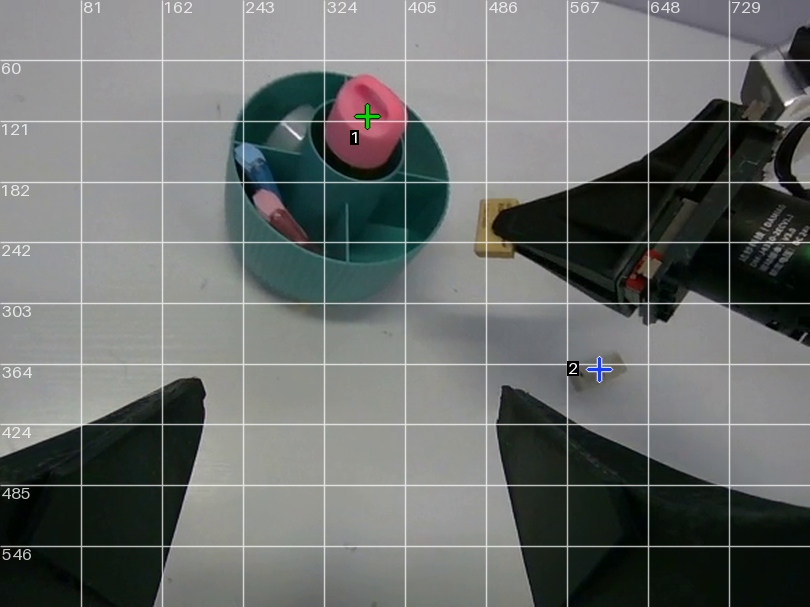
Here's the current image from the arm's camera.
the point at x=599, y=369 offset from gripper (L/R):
20.5 cm right
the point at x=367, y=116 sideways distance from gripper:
0.3 cm right
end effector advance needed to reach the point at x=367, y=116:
20.2 cm
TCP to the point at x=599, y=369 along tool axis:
19.5 cm
